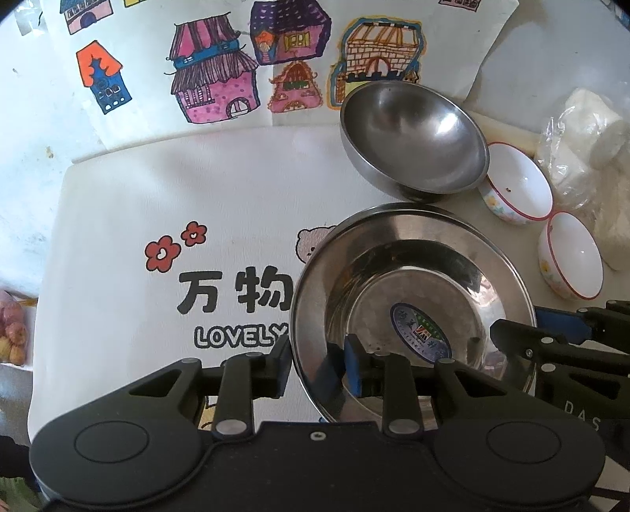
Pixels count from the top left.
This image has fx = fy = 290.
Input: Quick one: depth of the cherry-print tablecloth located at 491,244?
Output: cherry-print tablecloth not found
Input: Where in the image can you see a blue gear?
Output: blue gear not visible
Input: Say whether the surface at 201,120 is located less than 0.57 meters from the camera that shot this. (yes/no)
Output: yes
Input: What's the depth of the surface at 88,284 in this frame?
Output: 0.195 meters
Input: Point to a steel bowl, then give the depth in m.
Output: 413,137, 0.224 meters
